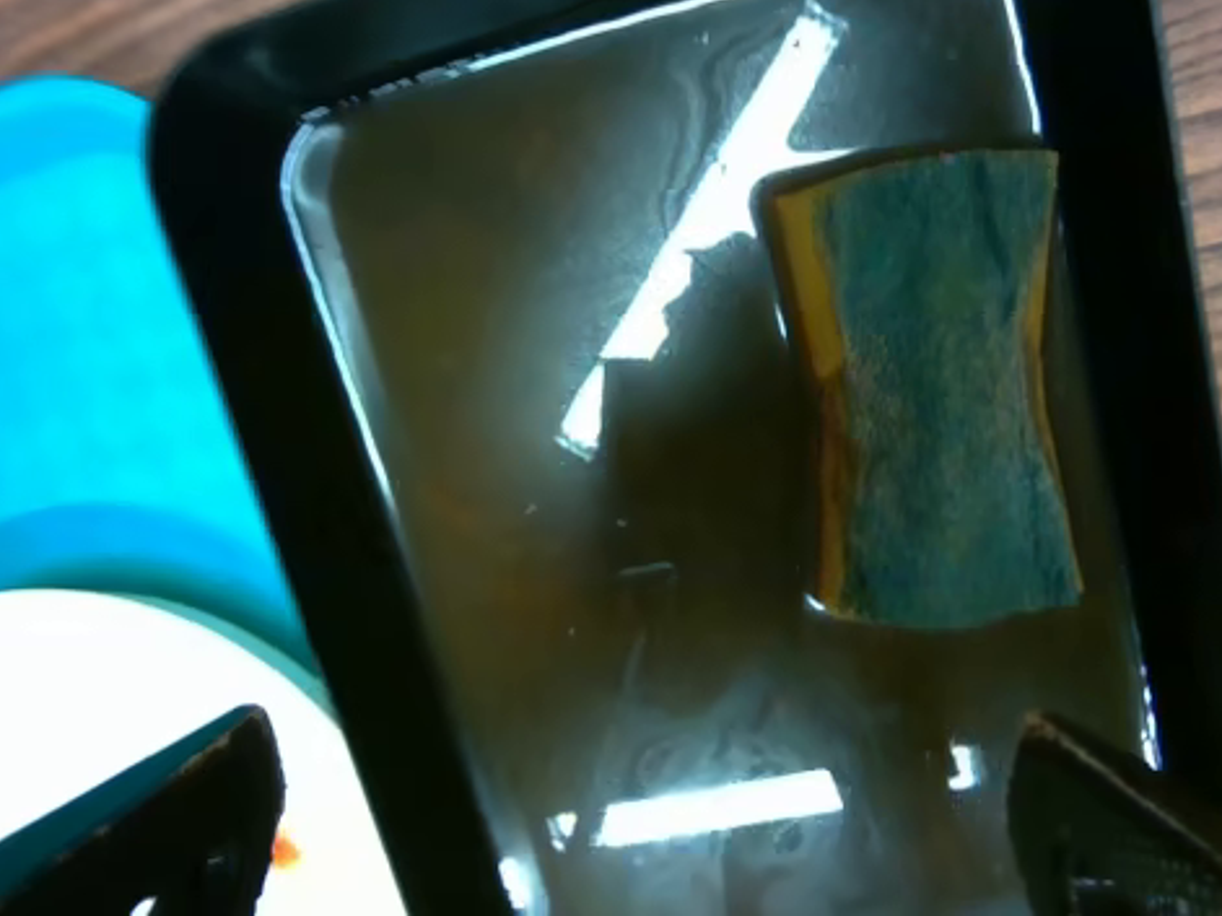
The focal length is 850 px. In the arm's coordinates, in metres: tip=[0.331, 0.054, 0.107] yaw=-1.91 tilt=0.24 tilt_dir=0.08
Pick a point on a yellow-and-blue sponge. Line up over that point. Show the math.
Yellow-and-blue sponge: pixel (935, 385)
Going straight down, the gripper lands at: (689, 494)
Offset right in the picture ≈ 0.049 m
Offset up in the picture ≈ 0.032 m
Picture right, in the arm's axes = (cos(yaw), sin(yaw)) = (cos(-1.91), sin(-1.91)) = (-0.333, -0.943)
Picture up, in the arm's axes = (-sin(yaw), cos(yaw)) = (0.943, -0.333)
Move = offset right × picture right + offset up × picture up = 0.049 × (-0.333, -0.943) + 0.032 × (0.943, -0.333) = (0.014, -0.057) m
Target = tip + move = (0.331, 0.054) + (0.014, -0.057) = (0.345, -0.003) m
Distance to move = √(0.014² + (-0.057)²) = 0.059 m
Lined up before the move (within 0.02 m)? 0.059 ≥ 0.02, so no
